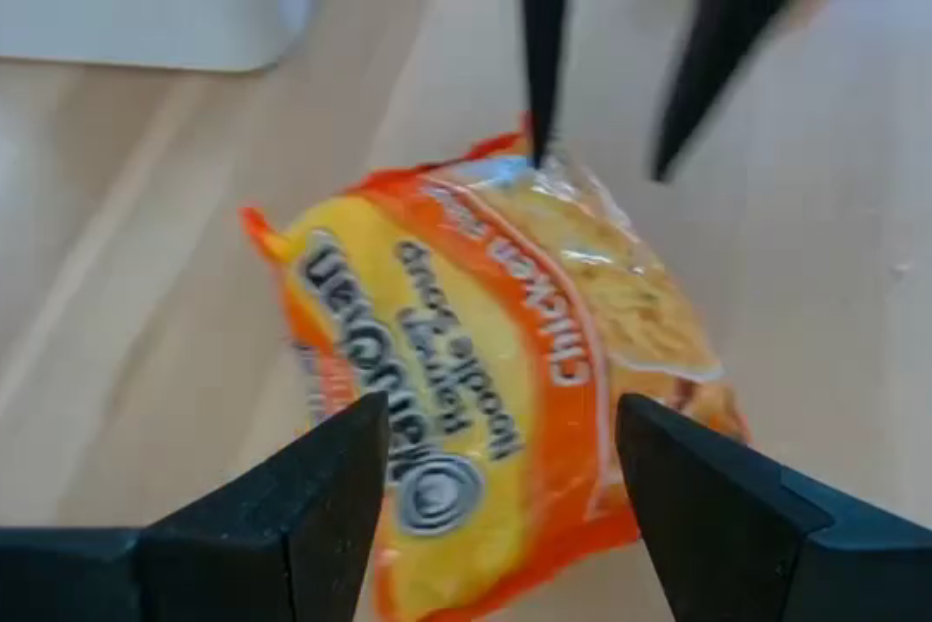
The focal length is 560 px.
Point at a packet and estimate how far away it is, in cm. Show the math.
Position in the image: (484, 301)
Endpoints: (435, 164), (575, 558)
Size in the image = sqrt((575 - 435)^2 + (558 - 164)^2) = 418 px
Real size: about 12.0 cm
Depth = focal length * real size / size in the image = 560 * 12.0 / 418 = 16.1 cm
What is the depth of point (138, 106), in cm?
23.8
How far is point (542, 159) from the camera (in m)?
0.169
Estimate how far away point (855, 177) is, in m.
0.205
